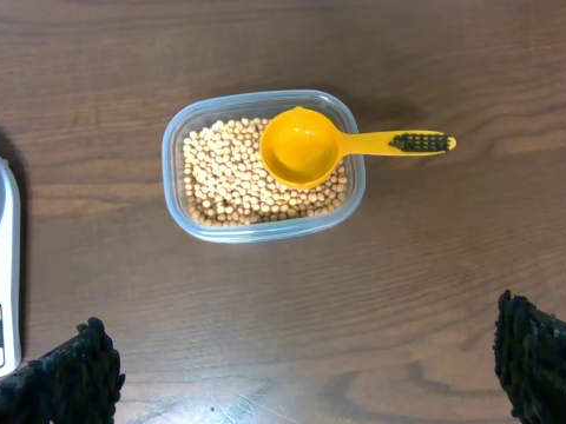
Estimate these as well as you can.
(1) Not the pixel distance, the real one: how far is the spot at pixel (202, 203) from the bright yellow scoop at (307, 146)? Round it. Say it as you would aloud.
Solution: Ten centimetres
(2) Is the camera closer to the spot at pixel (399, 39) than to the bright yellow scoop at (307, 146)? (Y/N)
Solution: N
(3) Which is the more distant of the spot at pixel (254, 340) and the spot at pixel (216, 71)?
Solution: The spot at pixel (216, 71)
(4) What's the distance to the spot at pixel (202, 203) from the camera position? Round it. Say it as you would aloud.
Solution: Thirty-two centimetres
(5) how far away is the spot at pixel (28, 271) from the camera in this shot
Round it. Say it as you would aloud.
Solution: Thirty-six centimetres
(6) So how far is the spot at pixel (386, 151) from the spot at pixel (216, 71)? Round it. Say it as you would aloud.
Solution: Twenty-one centimetres
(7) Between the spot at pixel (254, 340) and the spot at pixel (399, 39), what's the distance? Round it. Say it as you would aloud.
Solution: Thirty-five centimetres
